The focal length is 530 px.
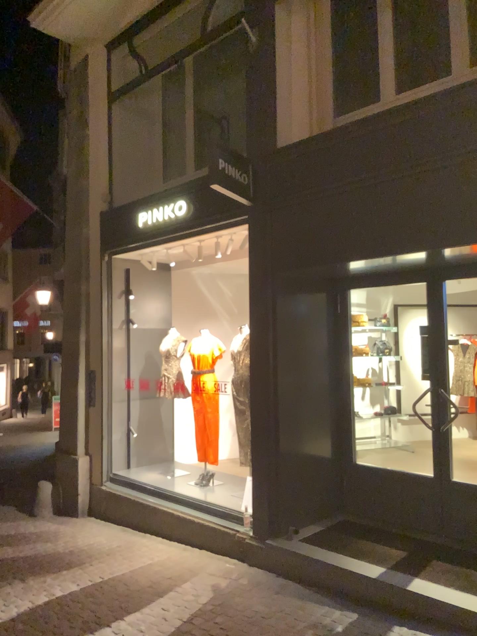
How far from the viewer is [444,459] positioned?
446 cm

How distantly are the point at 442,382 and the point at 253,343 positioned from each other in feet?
5.33

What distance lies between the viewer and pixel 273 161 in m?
4.55

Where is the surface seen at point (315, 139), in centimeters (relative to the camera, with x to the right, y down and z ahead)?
(62, -137, 425)

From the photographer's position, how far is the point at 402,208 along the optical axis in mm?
3725

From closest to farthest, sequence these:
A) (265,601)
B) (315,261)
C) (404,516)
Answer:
(265,601), (315,261), (404,516)

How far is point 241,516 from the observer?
481cm

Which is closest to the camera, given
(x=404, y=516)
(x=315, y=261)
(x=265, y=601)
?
(x=265, y=601)

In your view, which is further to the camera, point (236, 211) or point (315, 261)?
point (236, 211)

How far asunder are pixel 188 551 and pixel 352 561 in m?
1.69

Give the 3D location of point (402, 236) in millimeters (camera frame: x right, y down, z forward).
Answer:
(1155, -525, 3730)

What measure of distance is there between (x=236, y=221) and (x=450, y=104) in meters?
1.96

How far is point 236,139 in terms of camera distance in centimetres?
488

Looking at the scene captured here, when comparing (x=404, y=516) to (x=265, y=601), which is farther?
(x=404, y=516)

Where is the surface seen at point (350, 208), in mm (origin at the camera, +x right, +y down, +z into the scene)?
(852, -773, 4023)

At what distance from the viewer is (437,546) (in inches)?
165

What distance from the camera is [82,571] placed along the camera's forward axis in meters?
4.54

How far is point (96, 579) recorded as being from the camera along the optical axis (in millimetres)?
4371

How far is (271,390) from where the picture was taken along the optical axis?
4.50 metres

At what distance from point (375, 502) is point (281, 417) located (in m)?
1.24

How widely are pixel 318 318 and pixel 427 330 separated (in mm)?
958

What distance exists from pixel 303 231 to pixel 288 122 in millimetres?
1093
